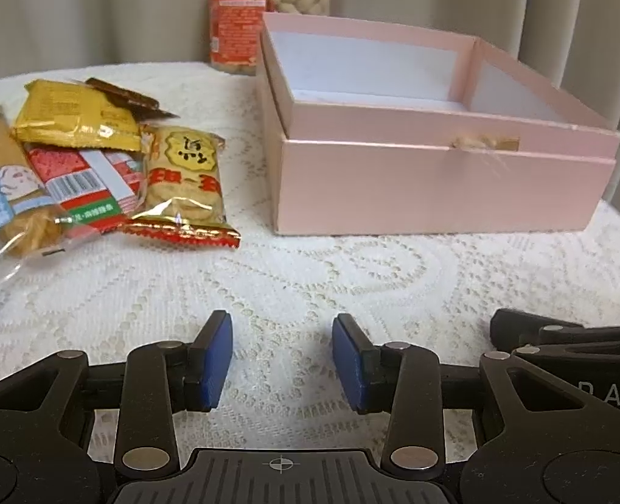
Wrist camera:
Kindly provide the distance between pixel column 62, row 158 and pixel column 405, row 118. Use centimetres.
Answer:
Measured in 3D, the distance from pixel column 62, row 158 to pixel column 405, row 118 is 20 centimetres.
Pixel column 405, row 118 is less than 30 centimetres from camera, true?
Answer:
Yep
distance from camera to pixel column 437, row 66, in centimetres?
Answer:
The z-distance from the camera to pixel column 437, row 66 is 37 centimetres.
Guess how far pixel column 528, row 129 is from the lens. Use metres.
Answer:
Pixel column 528, row 129 lies at roughly 0.21 metres from the camera.
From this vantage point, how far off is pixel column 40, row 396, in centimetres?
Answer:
In this image, the depth of pixel column 40, row 396 is roughly 8 centimetres.
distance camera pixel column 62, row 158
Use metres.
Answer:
From the lens, pixel column 62, row 158 is about 0.24 metres away.
